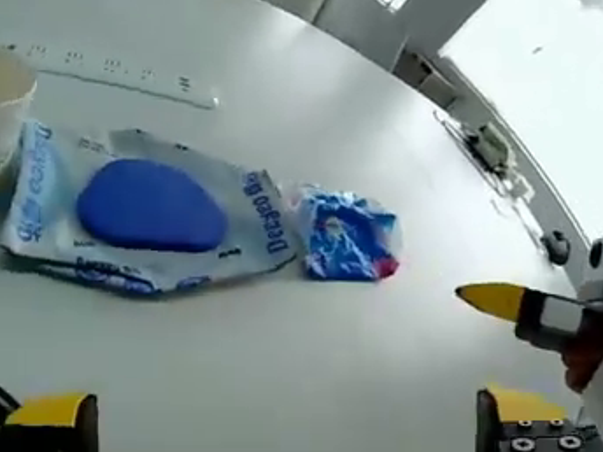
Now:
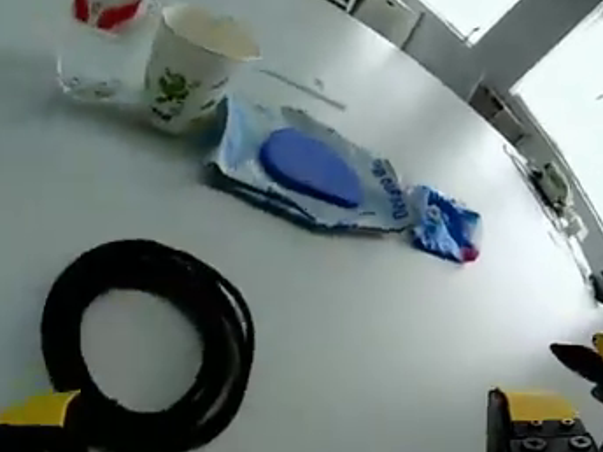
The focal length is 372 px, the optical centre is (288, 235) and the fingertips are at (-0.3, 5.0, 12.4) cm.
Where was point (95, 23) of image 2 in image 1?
out of view
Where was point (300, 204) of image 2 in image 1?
[128, 267]
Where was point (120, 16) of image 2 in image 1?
out of view
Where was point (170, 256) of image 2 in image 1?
out of view
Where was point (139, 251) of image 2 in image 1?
out of view
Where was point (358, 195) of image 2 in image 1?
[218, 231]
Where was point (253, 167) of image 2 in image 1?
[62, 231]
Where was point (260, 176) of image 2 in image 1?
[69, 242]
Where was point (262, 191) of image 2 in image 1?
[70, 264]
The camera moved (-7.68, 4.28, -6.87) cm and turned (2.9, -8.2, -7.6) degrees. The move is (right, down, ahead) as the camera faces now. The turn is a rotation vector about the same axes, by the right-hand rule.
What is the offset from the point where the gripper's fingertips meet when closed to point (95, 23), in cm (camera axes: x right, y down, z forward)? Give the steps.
Match in image 1: out of view, so can't triangulate
Estimated depth: about 17.6 cm
Right of the camera: about -11.7 cm
Down from the camera: about -12.8 cm
Offset = (right, down, depth) - fingertips = (-11.7, -12.8, 17.6) - (-0.3, 5.0, 12.4) = (-11.4, -17.8, 5.2) cm
Would closing now pinch that exact spot? no
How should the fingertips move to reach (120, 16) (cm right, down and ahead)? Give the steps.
Match in image 1: out of view, so can't triangulate
Estimated depth: about 17.7 cm
Right of the camera: about -10.0 cm
Down from the camera: about -13.0 cm
Offset = (right, down, depth) - fingertips = (-10.0, -13.0, 17.7) - (-0.3, 5.0, 12.4) = (-9.7, -18.0, 5.3) cm
Would closing now pinch that exact spot? no
